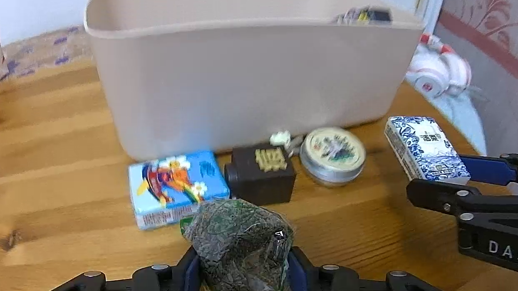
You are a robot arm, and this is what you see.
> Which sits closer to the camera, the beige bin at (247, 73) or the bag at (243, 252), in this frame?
bag
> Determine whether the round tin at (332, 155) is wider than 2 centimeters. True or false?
true
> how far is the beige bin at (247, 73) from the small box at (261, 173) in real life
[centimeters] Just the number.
7
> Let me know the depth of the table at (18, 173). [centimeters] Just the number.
23
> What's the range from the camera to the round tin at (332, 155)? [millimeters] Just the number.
238
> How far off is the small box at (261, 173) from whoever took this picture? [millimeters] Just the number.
206
